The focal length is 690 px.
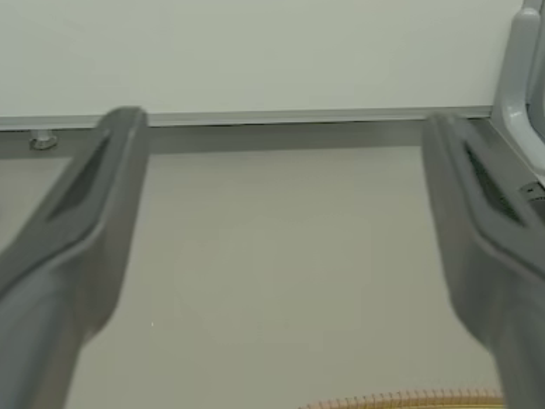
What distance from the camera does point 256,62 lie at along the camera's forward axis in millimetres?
927

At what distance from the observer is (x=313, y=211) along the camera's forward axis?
3.060 feet

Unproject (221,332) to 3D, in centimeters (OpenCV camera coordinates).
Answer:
(-5.4, 13.4, 76.7)

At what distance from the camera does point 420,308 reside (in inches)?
31.87

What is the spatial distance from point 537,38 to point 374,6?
9.73 inches

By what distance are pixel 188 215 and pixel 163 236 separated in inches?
1.99

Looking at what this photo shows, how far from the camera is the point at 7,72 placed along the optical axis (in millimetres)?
874

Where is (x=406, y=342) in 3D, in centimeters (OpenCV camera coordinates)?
(14.3, 14.4, 76.9)

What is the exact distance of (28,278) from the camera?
81 mm

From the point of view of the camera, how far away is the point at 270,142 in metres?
1.05

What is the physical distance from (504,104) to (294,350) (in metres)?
0.51

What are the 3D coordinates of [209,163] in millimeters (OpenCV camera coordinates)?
(-89, -59, 1001)

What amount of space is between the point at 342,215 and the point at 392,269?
109 mm

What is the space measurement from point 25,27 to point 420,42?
52.8 centimetres

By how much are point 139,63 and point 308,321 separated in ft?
1.29

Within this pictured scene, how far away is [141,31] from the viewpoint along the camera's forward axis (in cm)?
87.1

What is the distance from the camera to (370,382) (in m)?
0.72

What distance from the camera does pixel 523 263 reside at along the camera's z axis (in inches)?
3.02
